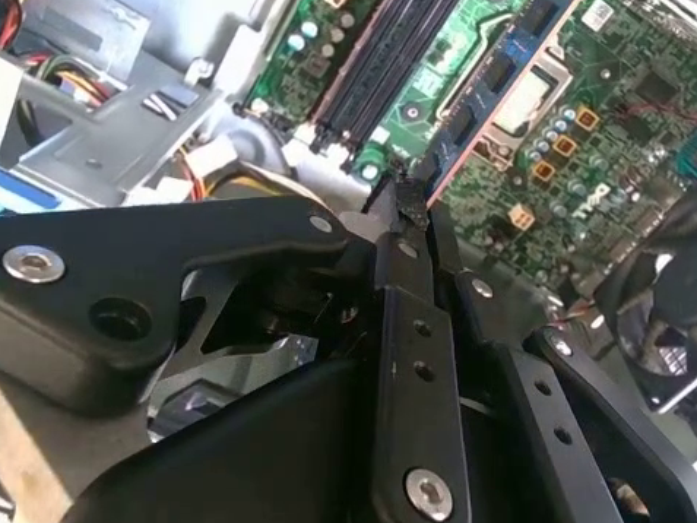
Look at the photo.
The estimated depth of the spot at pixel <189, 335> from the camera is nine centimetres.
From the spot at pixel <189, 335> to the spot at pixel <652, 180> it is thirty-two centimetres.
The spot at pixel <652, 180> appears at a camera distance of thirty-three centimetres.
From the camera, the spot at pixel <224, 138> is more distant than the spot at pixel <672, 398> by eight centimetres.
Between the spot at pixel <228, 254> and the spot at pixel <214, 38>, the one lying at greater depth is the spot at pixel <214, 38>.
The distance from the spot at pixel <259, 174> to the spot at pixel <228, 254> is twenty-six centimetres.
